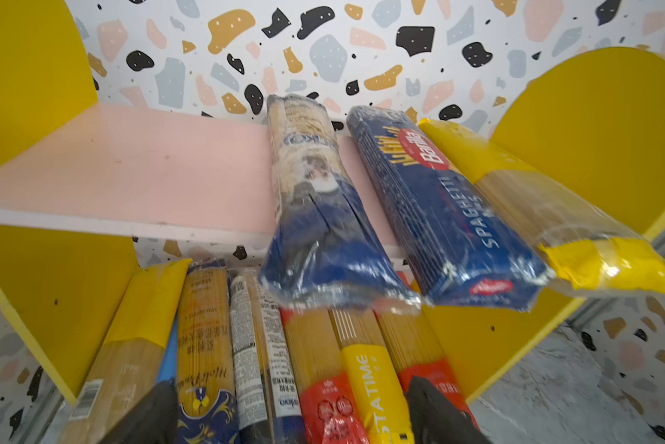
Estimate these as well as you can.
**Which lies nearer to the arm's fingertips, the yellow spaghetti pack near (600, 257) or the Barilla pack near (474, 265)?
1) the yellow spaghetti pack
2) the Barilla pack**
2

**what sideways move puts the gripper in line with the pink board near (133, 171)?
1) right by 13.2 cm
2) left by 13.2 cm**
2

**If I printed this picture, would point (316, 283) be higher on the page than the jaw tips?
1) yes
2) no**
1

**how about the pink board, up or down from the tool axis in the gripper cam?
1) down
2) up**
2

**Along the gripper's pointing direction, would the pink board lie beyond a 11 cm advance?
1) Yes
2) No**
1

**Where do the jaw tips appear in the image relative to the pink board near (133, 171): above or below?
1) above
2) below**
2

